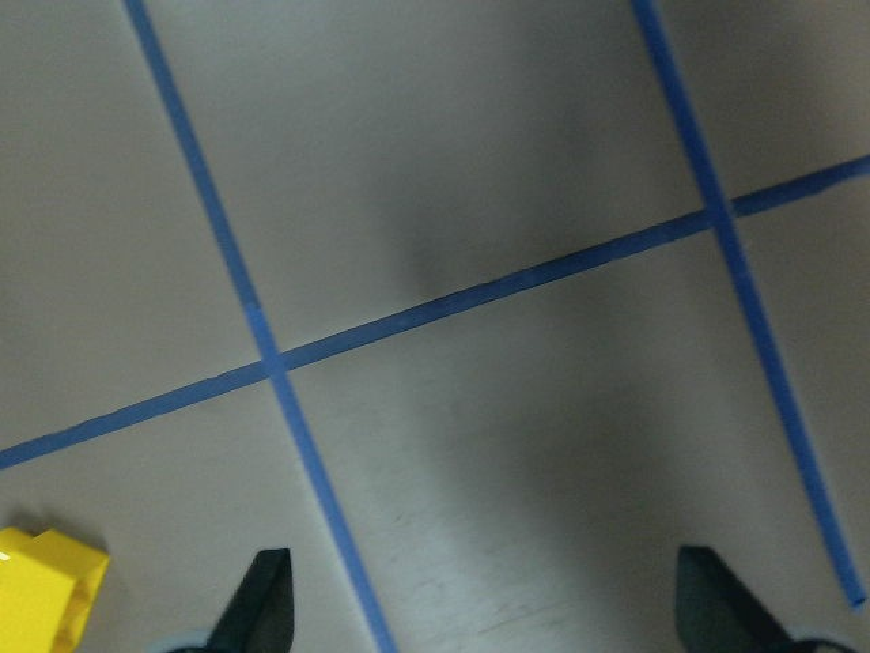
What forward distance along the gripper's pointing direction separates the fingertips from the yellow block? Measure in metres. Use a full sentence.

The gripper's remaining advance to be level with the yellow block is 0.144m.

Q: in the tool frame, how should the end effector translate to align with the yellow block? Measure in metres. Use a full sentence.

The horizontal and vertical correction to target the yellow block is 0.207m left and 0.083m down.

